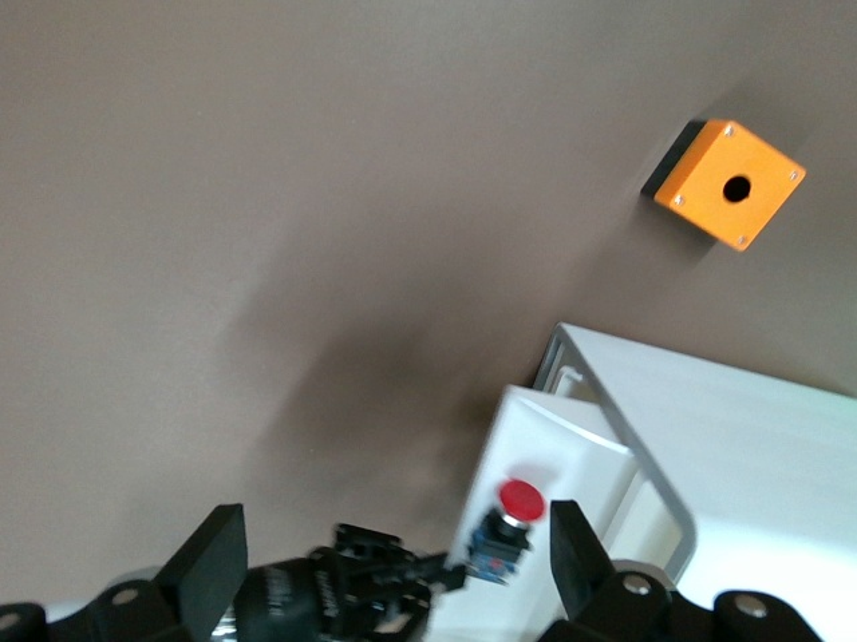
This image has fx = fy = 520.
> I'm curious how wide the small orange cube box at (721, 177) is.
I'd say 9.6 centimetres.
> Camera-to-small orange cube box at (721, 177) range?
Somewhere near 39.1 centimetres.
